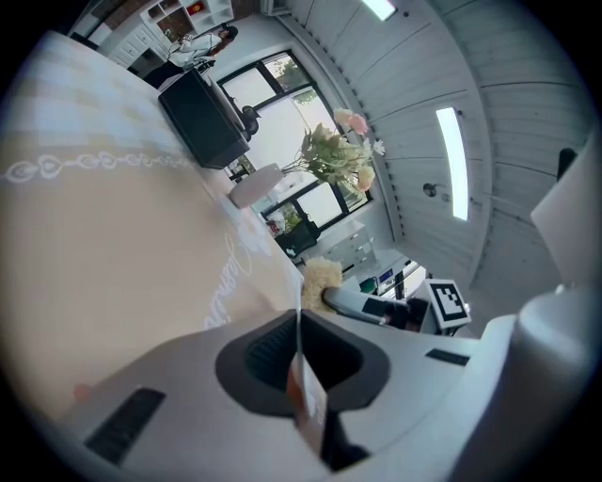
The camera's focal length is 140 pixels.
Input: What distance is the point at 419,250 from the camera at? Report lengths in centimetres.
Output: That's 235.5 centimetres.
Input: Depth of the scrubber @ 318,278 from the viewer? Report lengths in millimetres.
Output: It's 183 millimetres away.
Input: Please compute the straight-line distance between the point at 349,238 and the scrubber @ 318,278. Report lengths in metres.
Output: I get 2.234 metres.
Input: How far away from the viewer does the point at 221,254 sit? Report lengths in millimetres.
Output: About 154 millimetres from the camera.
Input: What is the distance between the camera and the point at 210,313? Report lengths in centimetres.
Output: About 9.4 centimetres from the camera.
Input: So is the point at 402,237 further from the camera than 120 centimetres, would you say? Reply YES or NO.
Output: YES
